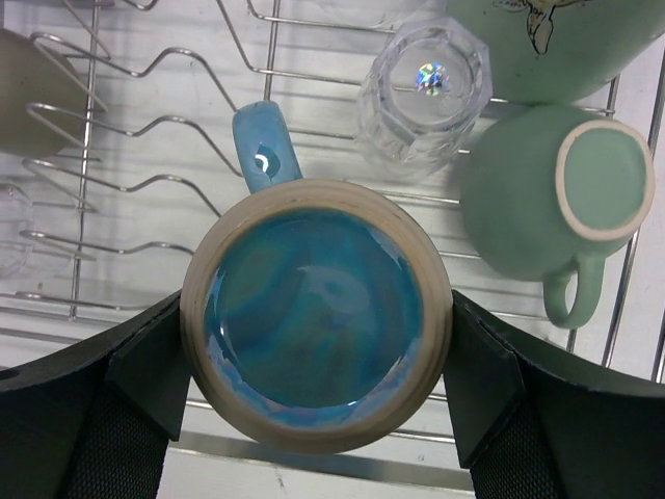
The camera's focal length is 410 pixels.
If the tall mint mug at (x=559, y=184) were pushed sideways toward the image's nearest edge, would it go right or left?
right

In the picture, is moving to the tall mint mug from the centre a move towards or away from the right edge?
towards

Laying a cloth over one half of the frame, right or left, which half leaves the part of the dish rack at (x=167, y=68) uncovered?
right

